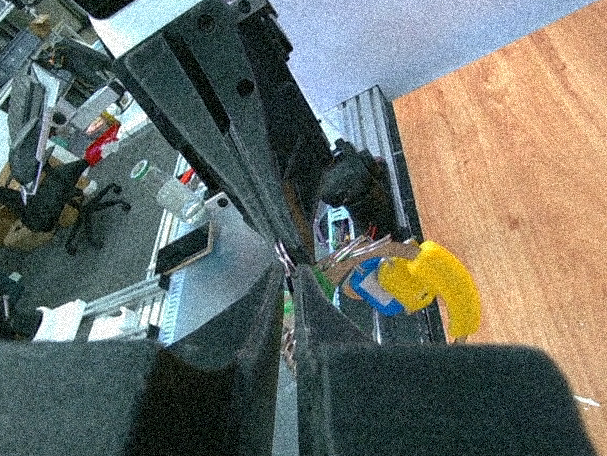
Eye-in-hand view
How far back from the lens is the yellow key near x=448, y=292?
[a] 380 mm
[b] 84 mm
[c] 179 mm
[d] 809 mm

[c] 179 mm

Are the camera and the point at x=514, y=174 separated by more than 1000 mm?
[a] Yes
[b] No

[b] No

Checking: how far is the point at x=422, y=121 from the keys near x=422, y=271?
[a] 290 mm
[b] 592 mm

[b] 592 mm

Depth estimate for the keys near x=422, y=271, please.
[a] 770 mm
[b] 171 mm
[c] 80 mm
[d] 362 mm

[b] 171 mm

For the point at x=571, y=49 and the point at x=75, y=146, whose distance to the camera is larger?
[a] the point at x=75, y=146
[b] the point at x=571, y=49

[a] the point at x=75, y=146

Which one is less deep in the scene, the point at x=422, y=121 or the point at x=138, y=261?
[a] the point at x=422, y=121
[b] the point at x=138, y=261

[a] the point at x=422, y=121

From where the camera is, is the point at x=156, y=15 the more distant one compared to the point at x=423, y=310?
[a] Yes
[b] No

[b] No

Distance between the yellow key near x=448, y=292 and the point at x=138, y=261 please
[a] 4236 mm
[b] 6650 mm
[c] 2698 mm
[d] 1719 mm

[c] 2698 mm

